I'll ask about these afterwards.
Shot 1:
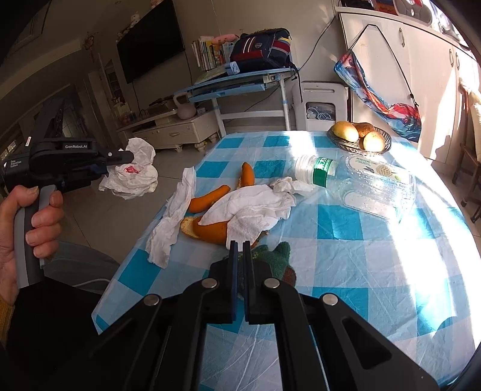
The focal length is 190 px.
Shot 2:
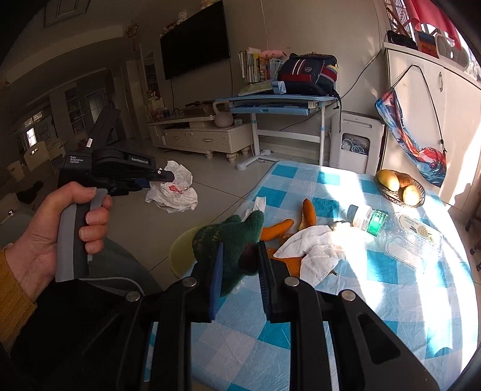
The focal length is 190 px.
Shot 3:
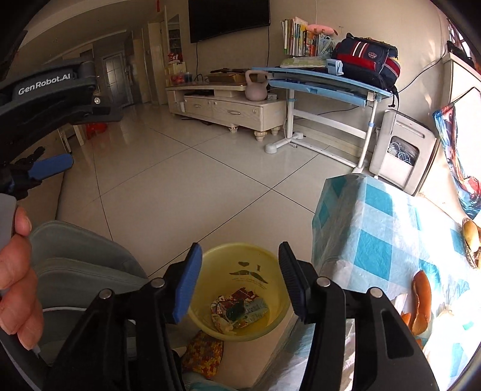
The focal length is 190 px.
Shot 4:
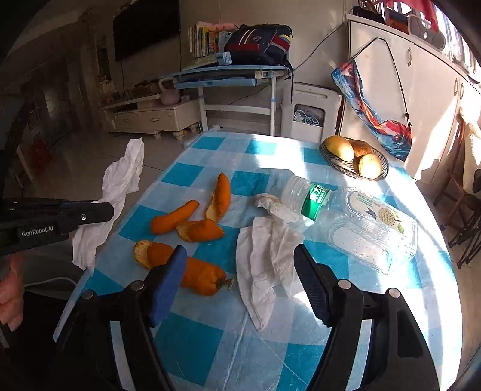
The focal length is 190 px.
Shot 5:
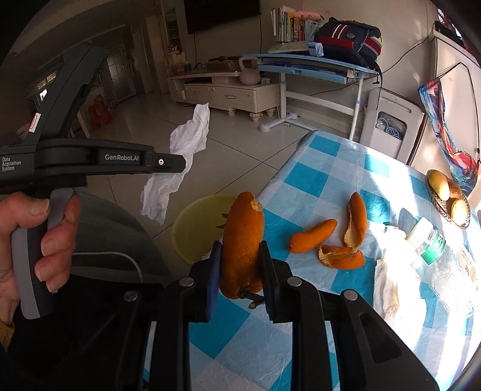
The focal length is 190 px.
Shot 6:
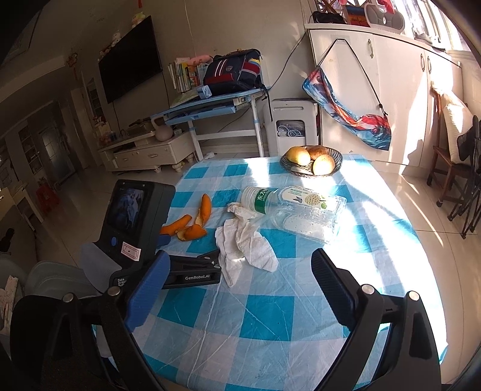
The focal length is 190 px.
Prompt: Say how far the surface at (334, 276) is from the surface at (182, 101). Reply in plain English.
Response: As the crow flies, the surface at (334, 276) to the surface at (182, 101) is 134.2 cm.

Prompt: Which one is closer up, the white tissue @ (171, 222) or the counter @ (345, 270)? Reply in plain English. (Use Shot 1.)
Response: Comparing the white tissue @ (171, 222) with the counter @ (345, 270), the nearer to the camera is the counter.

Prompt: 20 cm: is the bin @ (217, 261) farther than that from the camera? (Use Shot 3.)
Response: Yes

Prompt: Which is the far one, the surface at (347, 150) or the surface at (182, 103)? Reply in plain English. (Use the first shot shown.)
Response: Between the surface at (347, 150) and the surface at (182, 103), the more distant from the lens is the surface at (182, 103).

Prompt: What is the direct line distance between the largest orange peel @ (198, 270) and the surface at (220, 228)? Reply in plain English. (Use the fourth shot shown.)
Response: The direct distance between the largest orange peel @ (198, 270) and the surface at (220, 228) works out to 5.7 cm.

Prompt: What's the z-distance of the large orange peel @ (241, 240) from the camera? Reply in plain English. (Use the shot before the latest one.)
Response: The large orange peel @ (241, 240) is at a depth of 10.7 cm.

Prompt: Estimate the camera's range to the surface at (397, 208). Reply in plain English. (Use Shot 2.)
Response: The camera sees the surface at (397, 208) at a depth of 27.8 cm.

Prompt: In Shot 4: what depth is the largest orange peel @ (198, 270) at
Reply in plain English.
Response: The photo places the largest orange peel @ (198, 270) at a depth of 14.9 cm.

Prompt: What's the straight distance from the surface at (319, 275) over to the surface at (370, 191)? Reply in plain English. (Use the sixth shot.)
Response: The distance separating the surface at (319, 275) and the surface at (370, 191) is roughly 29.4 cm.

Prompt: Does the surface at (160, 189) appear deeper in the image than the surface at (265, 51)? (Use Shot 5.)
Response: No

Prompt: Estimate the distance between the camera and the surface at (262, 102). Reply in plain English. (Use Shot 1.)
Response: The surface at (262, 102) has a depth from the camera of 133.6 cm.

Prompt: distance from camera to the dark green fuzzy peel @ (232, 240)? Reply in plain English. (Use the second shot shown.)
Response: The dark green fuzzy peel @ (232, 240) has a depth from the camera of 12.7 cm.

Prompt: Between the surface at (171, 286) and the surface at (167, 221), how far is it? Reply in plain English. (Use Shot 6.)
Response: distance from the surface at (167, 221) to the surface at (171, 286) is roughly 20.4 cm

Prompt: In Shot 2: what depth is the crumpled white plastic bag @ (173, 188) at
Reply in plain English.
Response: The estimated depth of the crumpled white plastic bag @ (173, 188) from the camera is 27.3 cm.

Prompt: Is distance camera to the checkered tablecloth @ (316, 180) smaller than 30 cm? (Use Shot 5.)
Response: Yes

